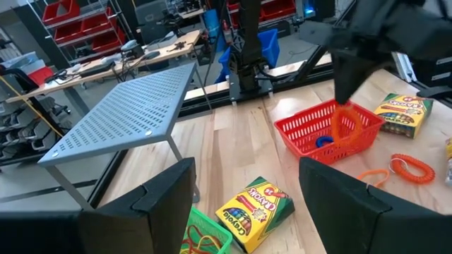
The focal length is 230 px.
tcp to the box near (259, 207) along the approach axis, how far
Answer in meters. 0.180 m
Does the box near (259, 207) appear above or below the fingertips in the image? below
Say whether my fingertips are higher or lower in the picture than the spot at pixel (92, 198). higher
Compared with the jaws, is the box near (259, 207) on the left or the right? right
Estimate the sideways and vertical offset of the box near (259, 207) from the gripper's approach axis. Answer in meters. 0.036 m to the right, 0.168 m down
